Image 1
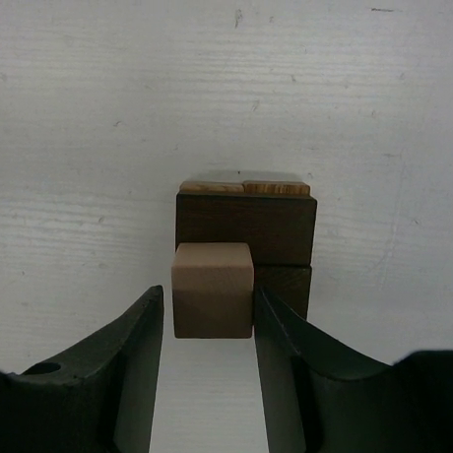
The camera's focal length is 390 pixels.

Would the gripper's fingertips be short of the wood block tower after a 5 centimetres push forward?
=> no
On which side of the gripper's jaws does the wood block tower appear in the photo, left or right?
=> right
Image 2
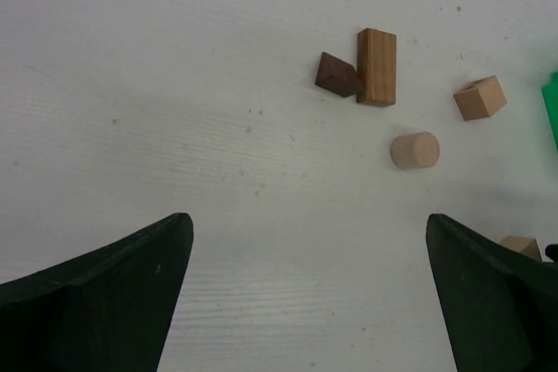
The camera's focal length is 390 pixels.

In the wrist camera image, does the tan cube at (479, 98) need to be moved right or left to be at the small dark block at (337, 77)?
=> left
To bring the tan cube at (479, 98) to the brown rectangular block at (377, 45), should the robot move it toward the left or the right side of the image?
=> left
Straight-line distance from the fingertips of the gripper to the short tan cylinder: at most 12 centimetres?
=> no
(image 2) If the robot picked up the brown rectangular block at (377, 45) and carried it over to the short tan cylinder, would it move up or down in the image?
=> down
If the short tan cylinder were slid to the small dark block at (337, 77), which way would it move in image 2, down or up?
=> up
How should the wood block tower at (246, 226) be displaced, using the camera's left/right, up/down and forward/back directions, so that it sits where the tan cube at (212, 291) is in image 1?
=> left 1.4 centimetres; down 2.4 centimetres; back 1.9 centimetres
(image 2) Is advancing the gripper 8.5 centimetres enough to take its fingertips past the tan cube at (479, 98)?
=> no
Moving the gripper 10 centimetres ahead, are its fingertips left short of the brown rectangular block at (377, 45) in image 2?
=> yes
